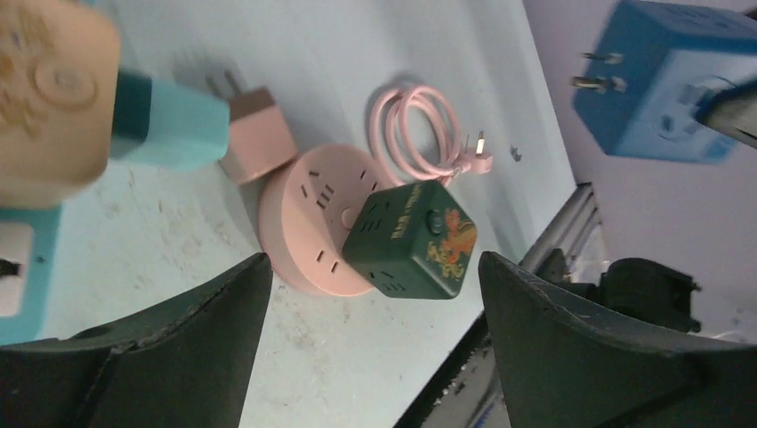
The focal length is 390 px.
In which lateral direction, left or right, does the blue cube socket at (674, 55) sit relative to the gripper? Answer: right
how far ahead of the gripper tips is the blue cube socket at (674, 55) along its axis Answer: Around 2.7 inches forward.
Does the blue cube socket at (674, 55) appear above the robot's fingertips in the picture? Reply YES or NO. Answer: YES.
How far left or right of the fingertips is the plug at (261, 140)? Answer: From here, 2.6 inches left.
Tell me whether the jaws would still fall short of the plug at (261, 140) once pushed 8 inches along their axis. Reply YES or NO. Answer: NO
